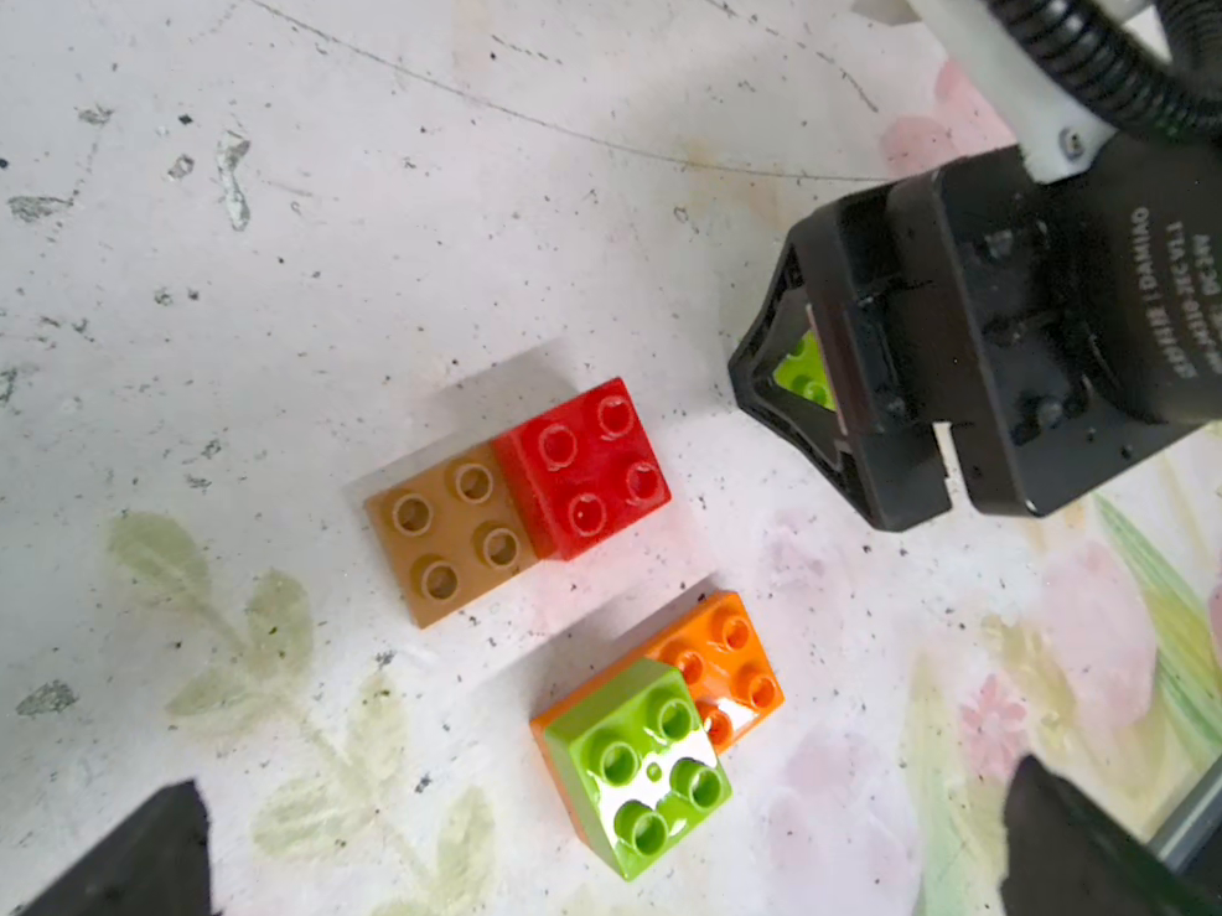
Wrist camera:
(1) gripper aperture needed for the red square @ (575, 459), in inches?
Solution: Somewhere near 1.4 in.
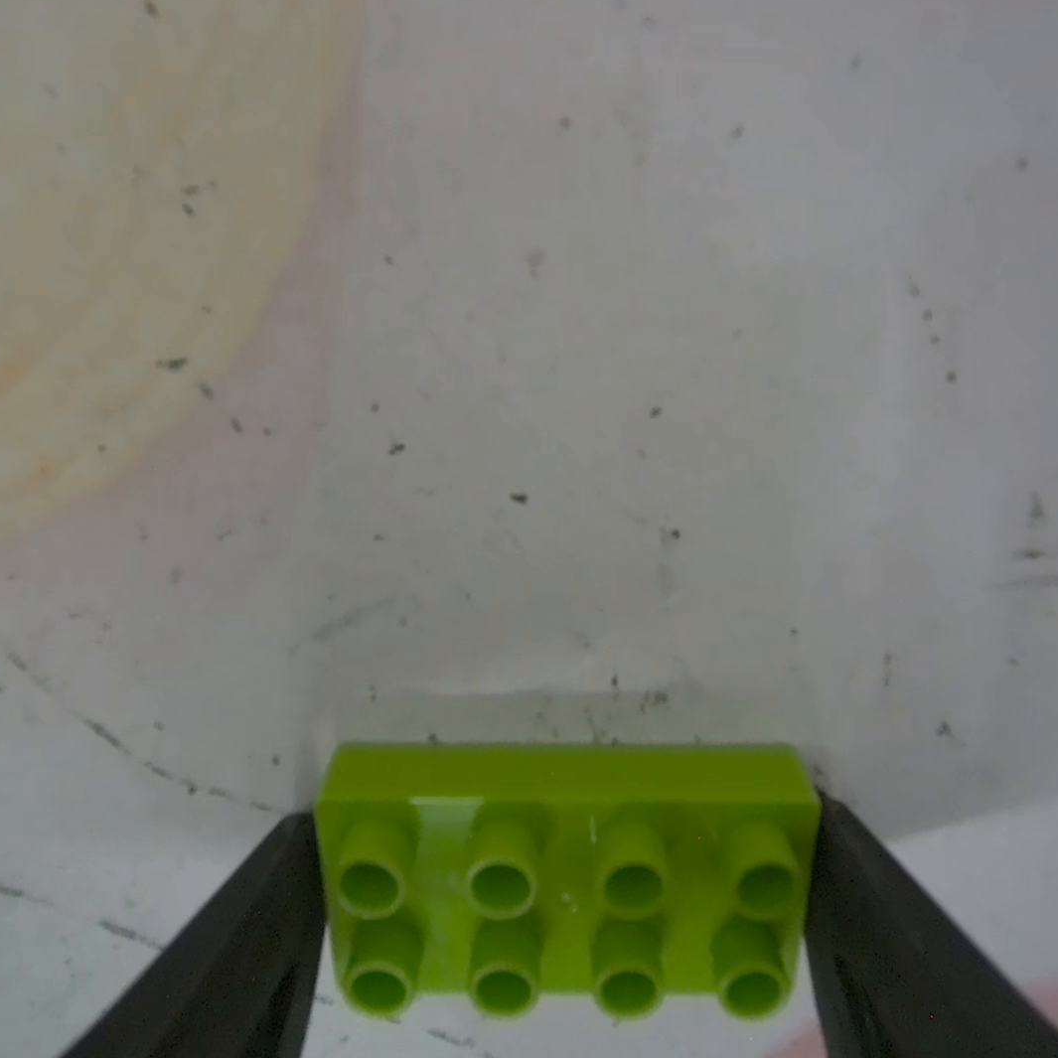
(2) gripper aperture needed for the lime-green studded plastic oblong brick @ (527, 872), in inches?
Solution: Somewhere near 1.3 in.
